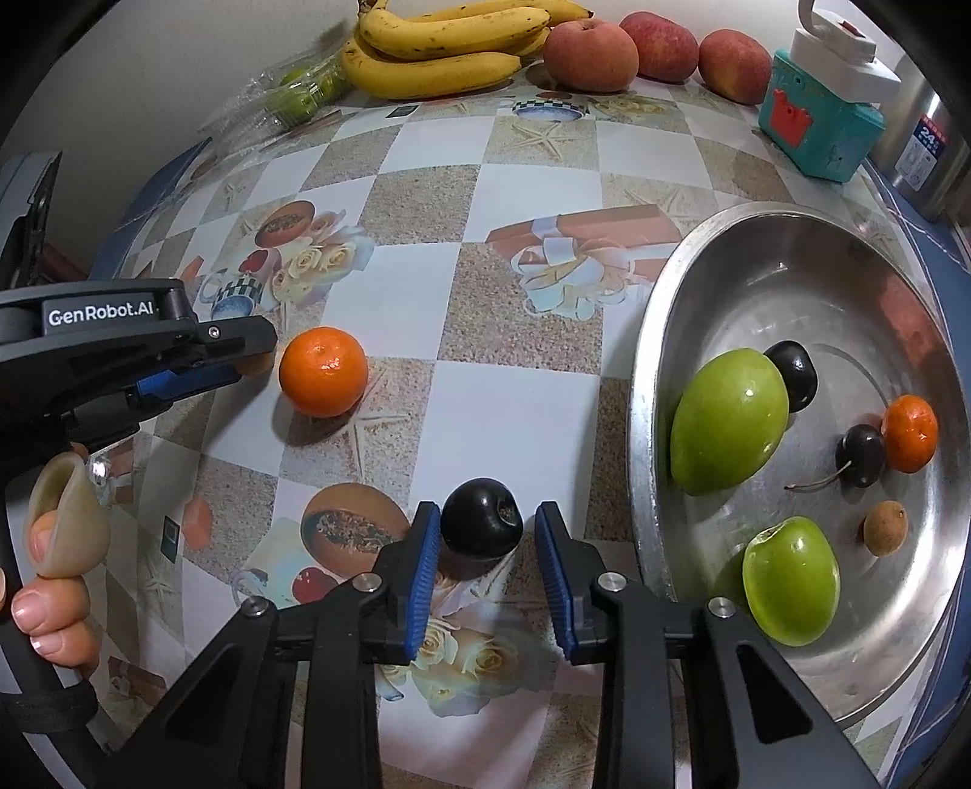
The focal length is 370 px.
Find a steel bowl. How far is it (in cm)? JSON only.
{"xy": [760, 275], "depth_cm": 12.6}
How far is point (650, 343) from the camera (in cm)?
10.5
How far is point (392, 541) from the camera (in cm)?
13.5
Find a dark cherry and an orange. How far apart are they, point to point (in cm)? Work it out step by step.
Dark cherry: at (480, 513), depth ≈ 11.2 cm
Orange: at (321, 365), depth ≈ 12.8 cm
Difference in the image plane ≈ 7.7 cm
Depth difference = 12.8 - 11.2 = 1.6 cm
Straight-line distance = √(difference in the image plane² + depth difference²) = √(7.7² + 1.6²) = 7.9 cm
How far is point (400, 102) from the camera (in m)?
0.218
